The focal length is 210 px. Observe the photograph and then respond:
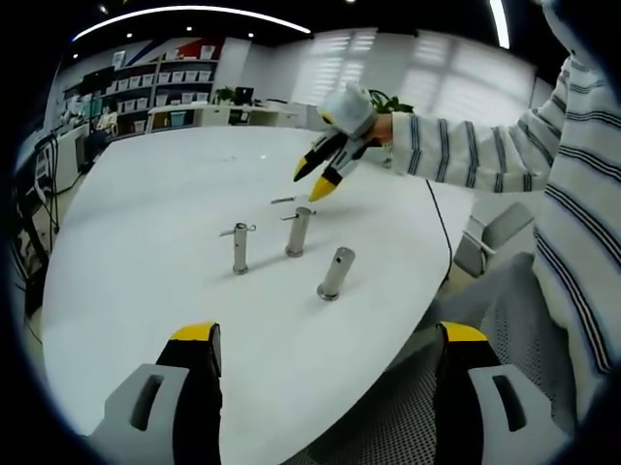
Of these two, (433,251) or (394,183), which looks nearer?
(433,251)

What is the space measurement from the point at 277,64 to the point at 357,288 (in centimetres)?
528.5

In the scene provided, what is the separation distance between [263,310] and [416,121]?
0.341m

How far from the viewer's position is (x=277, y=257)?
0.866 feet

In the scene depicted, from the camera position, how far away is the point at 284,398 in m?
0.129

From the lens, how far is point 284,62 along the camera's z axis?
10.796ft

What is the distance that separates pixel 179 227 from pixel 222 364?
0.688 feet

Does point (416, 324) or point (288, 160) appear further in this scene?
point (288, 160)

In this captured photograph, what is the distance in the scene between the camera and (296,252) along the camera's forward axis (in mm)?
272

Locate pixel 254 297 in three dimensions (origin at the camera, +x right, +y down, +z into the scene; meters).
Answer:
(-0.074, 0.065, 0.204)

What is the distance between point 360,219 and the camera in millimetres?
412

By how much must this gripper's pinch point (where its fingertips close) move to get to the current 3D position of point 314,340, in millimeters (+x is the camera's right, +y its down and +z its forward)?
(-13, 44, 69)

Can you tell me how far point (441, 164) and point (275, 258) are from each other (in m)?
0.289

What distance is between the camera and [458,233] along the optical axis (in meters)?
0.536

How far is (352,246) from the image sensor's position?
12.97 inches

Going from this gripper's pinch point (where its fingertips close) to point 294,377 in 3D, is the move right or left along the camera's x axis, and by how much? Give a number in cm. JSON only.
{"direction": "left", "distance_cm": 3.0}

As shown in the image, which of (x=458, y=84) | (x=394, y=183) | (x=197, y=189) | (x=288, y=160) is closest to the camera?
(x=197, y=189)

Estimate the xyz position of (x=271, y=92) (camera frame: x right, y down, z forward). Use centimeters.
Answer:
(-122.7, -334.7, 377.4)

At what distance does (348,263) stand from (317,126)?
1.477 meters

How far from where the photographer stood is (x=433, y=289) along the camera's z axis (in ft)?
0.969

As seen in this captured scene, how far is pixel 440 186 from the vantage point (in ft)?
3.541

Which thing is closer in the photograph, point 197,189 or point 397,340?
point 397,340

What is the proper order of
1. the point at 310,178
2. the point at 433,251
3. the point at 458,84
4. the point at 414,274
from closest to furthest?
the point at 414,274 → the point at 433,251 → the point at 310,178 → the point at 458,84

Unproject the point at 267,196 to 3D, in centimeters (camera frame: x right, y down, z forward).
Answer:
(-11.1, -8.0, 38.6)

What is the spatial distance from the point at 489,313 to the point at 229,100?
3.603 metres

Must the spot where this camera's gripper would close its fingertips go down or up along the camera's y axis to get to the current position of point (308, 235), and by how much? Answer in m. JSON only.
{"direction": "up", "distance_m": 0.060}

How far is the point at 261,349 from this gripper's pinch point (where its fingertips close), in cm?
8.8
